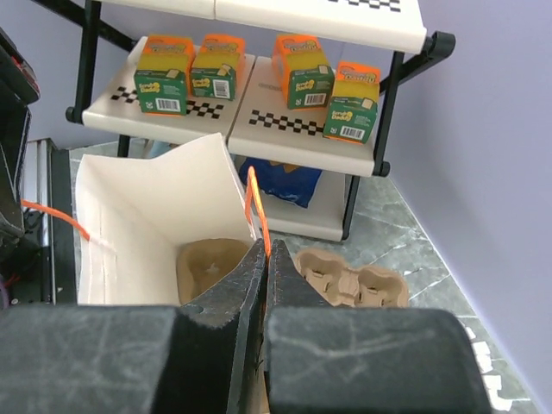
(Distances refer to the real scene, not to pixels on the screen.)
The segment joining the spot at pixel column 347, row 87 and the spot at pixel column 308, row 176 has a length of 9in.
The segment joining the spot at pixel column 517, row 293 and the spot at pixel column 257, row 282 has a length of 25in.
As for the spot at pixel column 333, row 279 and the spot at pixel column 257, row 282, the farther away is the spot at pixel column 333, row 279.
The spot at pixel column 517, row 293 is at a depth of 23in.
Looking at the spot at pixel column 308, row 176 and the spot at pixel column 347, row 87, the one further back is the spot at pixel column 308, row 176.
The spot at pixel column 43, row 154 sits 30in from the camera.
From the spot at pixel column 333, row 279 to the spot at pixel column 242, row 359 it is 24in.
